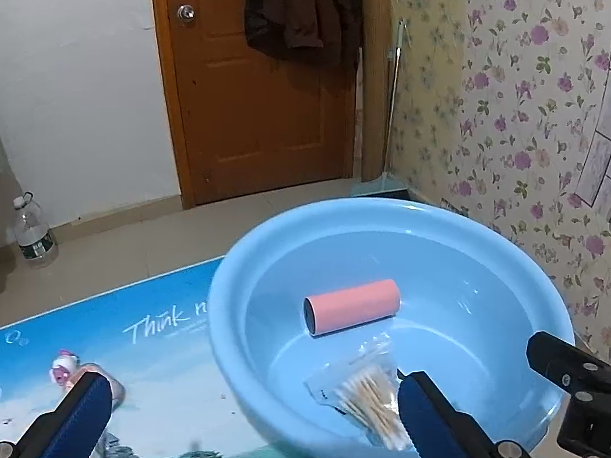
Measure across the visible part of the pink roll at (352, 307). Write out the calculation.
Physical size ≈ 3.3 cm
Edges: (348, 288), (356, 325)
Size in pixels = √((356 − 348)² + (325 − 288)²) = 38 px
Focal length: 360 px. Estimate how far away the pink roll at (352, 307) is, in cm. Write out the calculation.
Distance = focal length × physical size ÷ size in pixels = 360 × 3.3 ÷ 38 = 31.3 cm
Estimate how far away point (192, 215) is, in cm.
161.7
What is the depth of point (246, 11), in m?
1.164
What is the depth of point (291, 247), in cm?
29.6
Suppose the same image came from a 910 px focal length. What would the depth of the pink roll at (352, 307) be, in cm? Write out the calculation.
Distance = focal length × physical size ÷ size in pixels = 910 × 3.3 ÷ 38 = 79.0 cm
